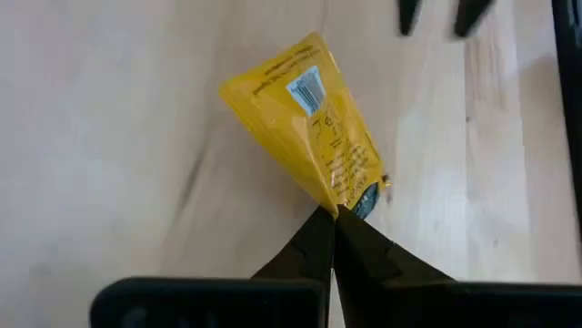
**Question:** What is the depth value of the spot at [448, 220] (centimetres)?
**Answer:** 15.1 centimetres

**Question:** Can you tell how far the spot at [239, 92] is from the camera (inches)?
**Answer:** 3.2 inches

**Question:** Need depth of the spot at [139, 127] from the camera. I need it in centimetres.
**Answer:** 10.9 centimetres

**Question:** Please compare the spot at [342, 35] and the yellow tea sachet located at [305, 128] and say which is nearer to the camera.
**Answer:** the yellow tea sachet located at [305, 128]

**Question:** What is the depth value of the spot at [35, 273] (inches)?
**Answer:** 3.5 inches

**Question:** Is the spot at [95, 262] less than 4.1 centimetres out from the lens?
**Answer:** no

